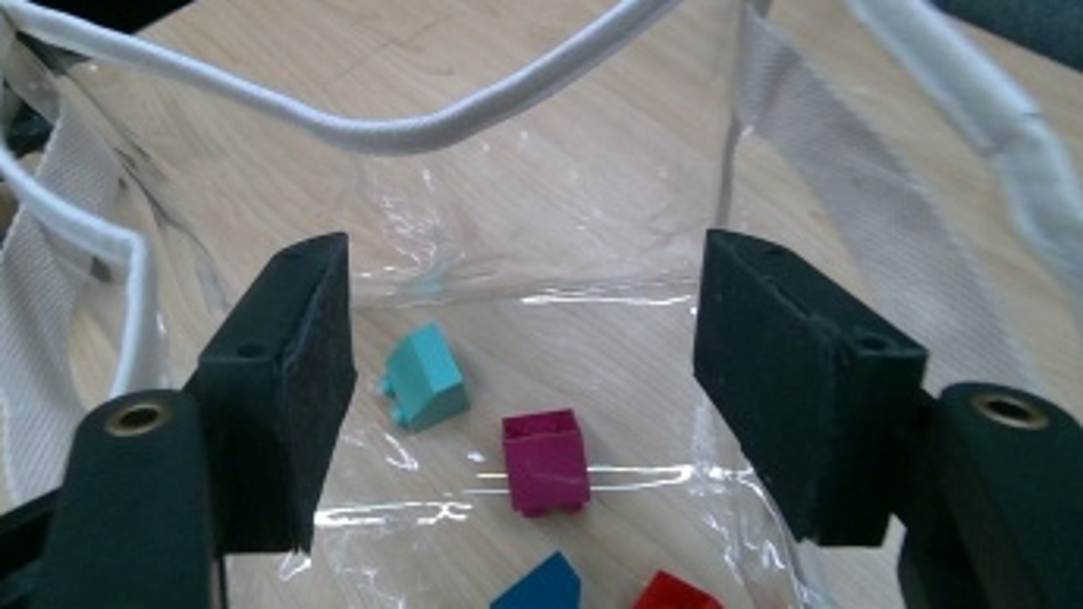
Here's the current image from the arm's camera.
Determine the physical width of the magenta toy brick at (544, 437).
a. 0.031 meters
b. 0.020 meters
a.
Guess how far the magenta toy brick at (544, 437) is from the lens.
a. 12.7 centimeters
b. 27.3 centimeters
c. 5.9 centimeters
b.
